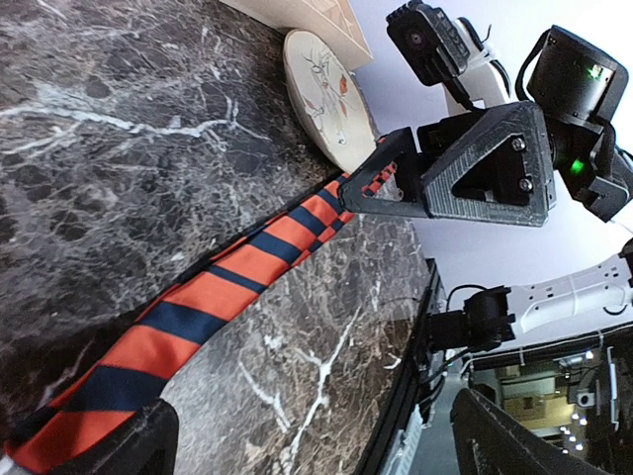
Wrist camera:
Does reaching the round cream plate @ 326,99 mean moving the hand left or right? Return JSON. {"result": "right"}
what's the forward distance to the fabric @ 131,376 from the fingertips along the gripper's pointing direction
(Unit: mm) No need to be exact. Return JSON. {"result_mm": 33}
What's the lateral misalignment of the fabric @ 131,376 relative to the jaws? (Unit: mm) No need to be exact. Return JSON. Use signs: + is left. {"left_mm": 84}
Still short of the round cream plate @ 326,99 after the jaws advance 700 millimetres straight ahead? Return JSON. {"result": false}
